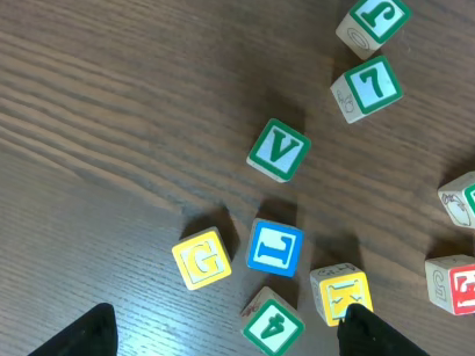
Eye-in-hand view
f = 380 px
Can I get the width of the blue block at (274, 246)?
Something like 3.3 cm.
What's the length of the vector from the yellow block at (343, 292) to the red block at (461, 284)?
~7.6 cm
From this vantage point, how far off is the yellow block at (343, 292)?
23.7 cm or so.
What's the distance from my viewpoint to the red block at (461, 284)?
Close to 23.7 cm.
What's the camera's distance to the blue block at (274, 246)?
Roughly 23.7 cm from the viewpoint.
